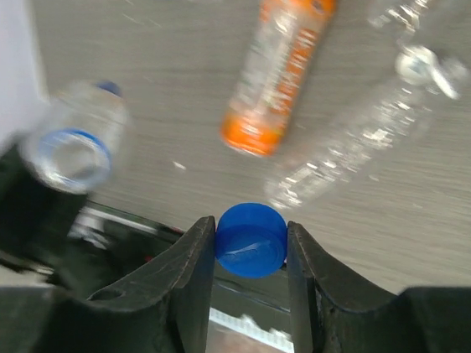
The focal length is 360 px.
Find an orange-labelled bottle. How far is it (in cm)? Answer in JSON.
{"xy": [298, 4], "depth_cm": 30.7}
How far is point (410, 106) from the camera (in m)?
0.336
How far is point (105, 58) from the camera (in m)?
0.536
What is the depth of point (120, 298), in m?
0.070
